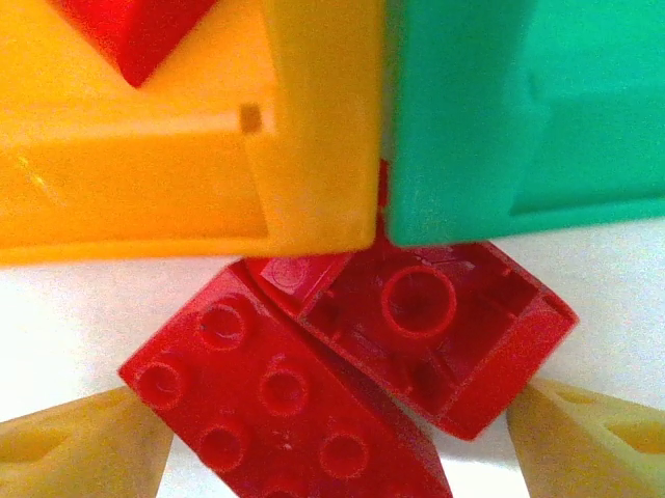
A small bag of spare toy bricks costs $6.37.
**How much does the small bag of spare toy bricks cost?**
$6.37

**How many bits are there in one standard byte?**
Eight bits

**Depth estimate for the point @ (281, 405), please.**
75 mm

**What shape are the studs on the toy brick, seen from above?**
Round

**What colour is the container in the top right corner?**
The container in the top right corner is green.

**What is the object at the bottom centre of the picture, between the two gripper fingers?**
It is a toy building brick with round studs on top.

